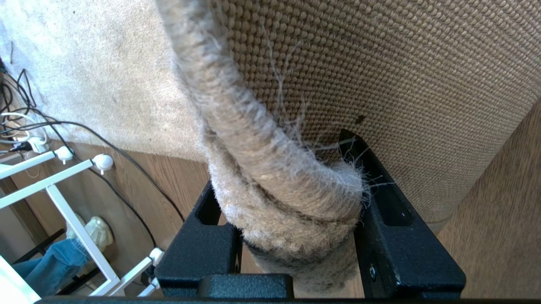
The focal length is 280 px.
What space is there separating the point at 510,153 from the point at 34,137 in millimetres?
1190

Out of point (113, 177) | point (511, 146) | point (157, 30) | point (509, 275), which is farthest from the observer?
point (113, 177)

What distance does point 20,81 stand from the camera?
847 millimetres

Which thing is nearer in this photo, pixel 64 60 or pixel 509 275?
pixel 509 275

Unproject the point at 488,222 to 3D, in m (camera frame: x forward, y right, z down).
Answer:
(0.344, 0.275, 0.085)

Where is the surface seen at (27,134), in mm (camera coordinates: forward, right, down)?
(895, -800, -70)

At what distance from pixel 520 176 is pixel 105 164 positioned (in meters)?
0.88

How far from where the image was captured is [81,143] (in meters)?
0.82

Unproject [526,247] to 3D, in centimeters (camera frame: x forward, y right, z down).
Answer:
(33.4, 31.4, 11.3)

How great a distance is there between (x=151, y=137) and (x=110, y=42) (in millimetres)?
213

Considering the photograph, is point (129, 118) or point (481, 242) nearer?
point (481, 242)

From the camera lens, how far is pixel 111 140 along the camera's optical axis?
2.422ft

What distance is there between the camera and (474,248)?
0.37 metres

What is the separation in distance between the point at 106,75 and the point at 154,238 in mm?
543

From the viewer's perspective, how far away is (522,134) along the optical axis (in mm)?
280

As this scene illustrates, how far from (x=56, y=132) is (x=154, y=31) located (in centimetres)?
59.9

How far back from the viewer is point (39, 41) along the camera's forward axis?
685mm

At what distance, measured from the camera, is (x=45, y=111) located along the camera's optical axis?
878mm

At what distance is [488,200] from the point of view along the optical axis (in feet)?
1.08

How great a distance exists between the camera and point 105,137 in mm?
749

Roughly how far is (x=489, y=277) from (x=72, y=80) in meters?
0.95

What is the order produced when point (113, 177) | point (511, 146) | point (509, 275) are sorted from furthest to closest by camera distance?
point (113, 177) → point (509, 275) → point (511, 146)
